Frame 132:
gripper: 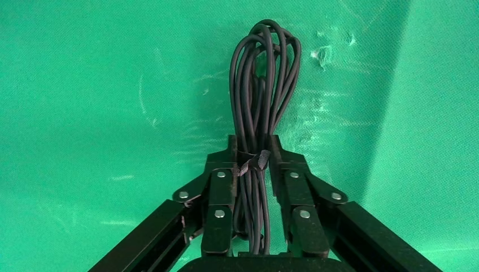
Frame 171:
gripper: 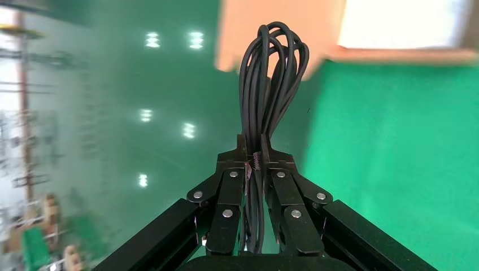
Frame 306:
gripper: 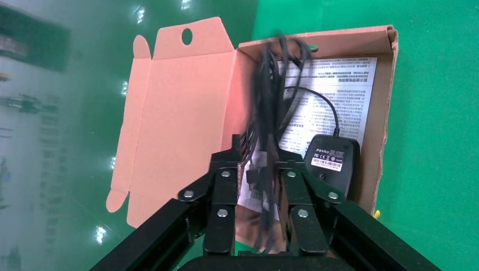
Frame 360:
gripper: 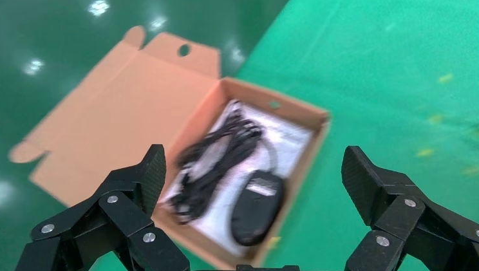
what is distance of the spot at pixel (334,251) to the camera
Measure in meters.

0.321m from the camera.

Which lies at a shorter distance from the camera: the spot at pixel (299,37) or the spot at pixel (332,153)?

Going with the spot at pixel (332,153).

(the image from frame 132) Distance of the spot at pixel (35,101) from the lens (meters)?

That's 0.194m.

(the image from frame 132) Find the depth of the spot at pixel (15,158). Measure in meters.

0.206m or so.

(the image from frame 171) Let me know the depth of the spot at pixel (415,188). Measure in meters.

Depth: 0.350m.

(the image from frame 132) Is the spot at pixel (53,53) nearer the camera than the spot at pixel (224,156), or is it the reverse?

The nearer one is the spot at pixel (224,156).

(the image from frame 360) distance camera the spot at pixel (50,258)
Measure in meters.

Maybe 0.079m.

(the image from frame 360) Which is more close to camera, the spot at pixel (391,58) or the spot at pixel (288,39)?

Pretty sure it's the spot at pixel (391,58).

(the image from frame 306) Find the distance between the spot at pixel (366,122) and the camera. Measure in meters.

The spot at pixel (366,122) sits about 0.244m away.

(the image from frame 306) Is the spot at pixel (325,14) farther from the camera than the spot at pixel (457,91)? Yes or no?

yes

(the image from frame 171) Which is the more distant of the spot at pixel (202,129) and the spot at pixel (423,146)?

It would be the spot at pixel (202,129).

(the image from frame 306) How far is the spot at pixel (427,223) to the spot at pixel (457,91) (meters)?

I get 0.119m.

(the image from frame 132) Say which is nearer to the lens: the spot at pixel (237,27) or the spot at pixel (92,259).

The nearer one is the spot at pixel (237,27).

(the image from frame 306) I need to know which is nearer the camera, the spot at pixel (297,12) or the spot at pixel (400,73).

The spot at pixel (400,73) sits closer.

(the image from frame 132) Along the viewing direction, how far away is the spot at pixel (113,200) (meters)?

Maybe 0.206m.

